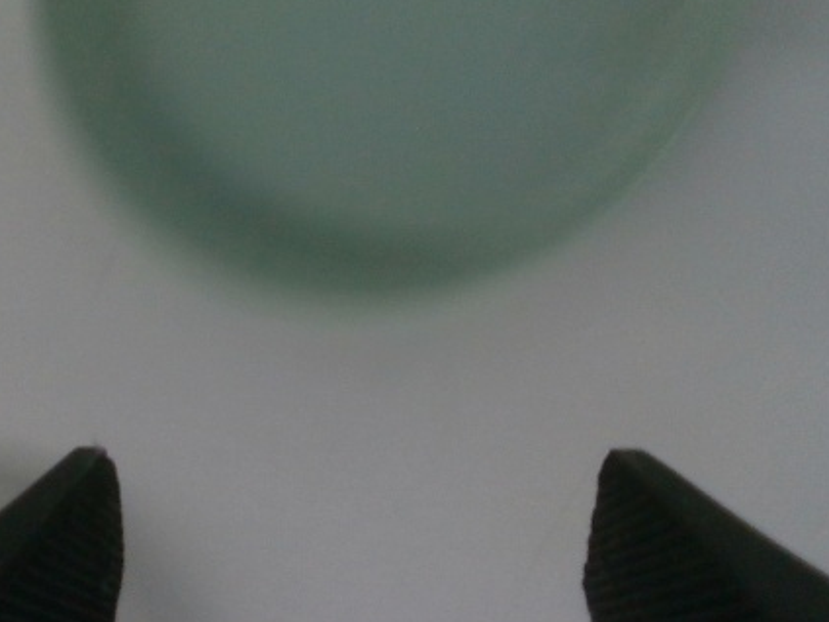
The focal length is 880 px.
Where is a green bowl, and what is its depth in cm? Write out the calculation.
Pixel: (388, 100)
Edges: (67, 109), (693, 109)
Size in the image = 693 - 67 = 626 px
Actual size ≈ 17.0 cm
Depth = focal length × actual size / size in the image = 880 × 17.0 / 626 = 23.9 cm
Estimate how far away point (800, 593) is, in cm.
8.0
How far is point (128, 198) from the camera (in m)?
0.251
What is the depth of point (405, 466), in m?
0.228
